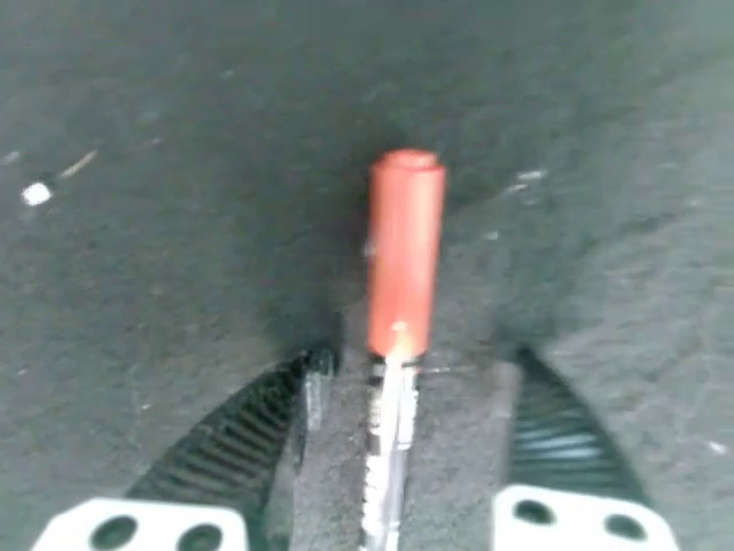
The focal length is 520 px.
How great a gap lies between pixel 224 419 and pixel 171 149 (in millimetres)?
53

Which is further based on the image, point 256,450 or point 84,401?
point 84,401

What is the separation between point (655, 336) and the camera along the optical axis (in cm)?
12.3

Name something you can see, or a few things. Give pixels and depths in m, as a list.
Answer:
- silvery barrel [391, 445]: 0.115 m

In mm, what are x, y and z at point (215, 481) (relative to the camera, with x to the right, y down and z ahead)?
(-27, 33, 84)

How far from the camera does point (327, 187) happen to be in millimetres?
106

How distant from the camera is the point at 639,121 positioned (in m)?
0.103

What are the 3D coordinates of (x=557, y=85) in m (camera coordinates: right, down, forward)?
(0.034, -0.037, 0.100)

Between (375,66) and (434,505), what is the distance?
0.370 feet

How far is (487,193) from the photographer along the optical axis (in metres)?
0.108

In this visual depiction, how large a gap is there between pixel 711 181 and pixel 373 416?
0.087 m

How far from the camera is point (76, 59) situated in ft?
0.312

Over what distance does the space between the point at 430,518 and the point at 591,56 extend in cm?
12.1

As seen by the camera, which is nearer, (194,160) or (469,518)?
(194,160)

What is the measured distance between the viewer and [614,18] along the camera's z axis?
9.5 centimetres

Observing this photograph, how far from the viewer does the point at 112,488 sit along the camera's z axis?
0.136 metres

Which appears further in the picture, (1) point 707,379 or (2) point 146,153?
(1) point 707,379

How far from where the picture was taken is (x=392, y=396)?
0.110 meters
